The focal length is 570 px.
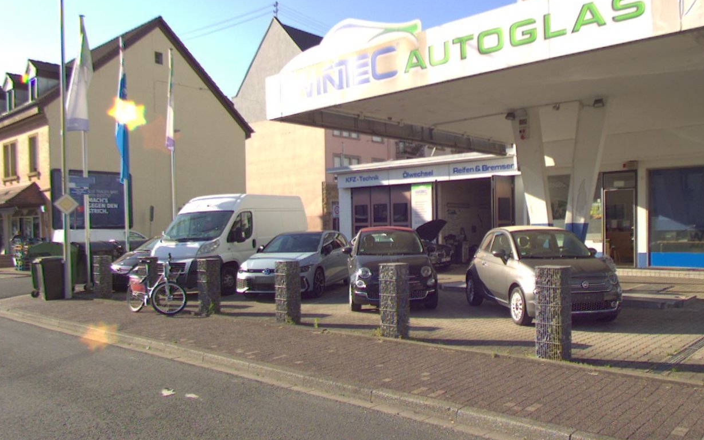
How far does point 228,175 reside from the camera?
118 feet

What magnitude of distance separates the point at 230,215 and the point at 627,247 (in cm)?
1336

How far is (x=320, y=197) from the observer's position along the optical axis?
137 ft

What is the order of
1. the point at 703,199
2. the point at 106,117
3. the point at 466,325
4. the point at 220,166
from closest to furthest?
the point at 466,325, the point at 703,199, the point at 106,117, the point at 220,166

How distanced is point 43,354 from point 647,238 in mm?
14781

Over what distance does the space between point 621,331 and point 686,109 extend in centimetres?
704

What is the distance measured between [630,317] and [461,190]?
1517cm

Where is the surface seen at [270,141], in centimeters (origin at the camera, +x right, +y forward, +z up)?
(-622, 4569, 600)

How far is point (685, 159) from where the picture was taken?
15.1 meters

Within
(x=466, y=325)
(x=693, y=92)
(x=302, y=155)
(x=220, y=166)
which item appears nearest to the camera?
(x=466, y=325)

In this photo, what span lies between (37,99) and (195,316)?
78.9 feet

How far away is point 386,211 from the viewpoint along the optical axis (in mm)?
27449

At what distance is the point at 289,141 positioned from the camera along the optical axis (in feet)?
145

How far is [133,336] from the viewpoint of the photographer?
360 inches

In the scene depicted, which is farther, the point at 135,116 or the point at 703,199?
the point at 135,116

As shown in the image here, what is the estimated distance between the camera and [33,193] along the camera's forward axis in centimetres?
2956

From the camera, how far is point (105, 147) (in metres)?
30.7

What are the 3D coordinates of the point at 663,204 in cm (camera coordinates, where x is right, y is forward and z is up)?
(884, 1557, 43)

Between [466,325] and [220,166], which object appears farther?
[220,166]

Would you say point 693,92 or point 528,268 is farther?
point 693,92

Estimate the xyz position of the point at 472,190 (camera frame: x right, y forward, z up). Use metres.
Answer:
(5.26, 24.56, 1.23)

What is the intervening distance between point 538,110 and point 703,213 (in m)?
6.45

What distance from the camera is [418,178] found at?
2225 centimetres
